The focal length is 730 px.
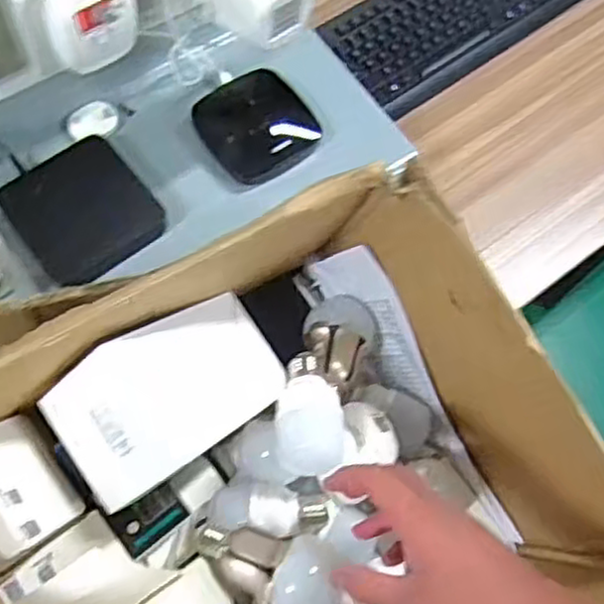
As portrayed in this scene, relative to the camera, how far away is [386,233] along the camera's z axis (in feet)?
1.754

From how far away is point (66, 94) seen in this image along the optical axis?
2.249 feet

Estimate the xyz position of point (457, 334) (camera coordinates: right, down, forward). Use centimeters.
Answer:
(11.2, 2.4, 52.7)

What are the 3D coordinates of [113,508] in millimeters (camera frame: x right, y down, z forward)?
(-129, 142, 491)

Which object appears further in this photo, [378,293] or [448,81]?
[448,81]

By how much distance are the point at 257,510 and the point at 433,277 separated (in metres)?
0.215

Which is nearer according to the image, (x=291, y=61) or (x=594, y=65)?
(x=291, y=61)

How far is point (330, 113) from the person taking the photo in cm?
72.9

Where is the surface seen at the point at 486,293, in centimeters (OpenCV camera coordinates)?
(11.8, -0.5, 47.1)

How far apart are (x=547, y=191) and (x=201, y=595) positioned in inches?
21.97

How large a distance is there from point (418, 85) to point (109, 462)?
54.6 cm

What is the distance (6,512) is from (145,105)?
0.418 metres

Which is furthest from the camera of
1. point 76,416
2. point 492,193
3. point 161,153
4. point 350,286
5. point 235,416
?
point 492,193

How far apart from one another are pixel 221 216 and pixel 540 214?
0.345 meters

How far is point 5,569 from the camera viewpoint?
0.496 metres

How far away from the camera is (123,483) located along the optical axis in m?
0.497

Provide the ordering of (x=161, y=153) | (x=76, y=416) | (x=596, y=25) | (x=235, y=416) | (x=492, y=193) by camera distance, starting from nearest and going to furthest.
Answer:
(x=76, y=416), (x=235, y=416), (x=161, y=153), (x=492, y=193), (x=596, y=25)

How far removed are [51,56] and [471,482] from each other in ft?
1.584

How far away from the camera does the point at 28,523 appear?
1.513ft

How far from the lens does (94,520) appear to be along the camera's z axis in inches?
20.35

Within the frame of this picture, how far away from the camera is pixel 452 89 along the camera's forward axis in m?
0.870

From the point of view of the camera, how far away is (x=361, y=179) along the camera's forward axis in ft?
1.541

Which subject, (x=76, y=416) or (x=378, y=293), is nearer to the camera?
(x=76, y=416)
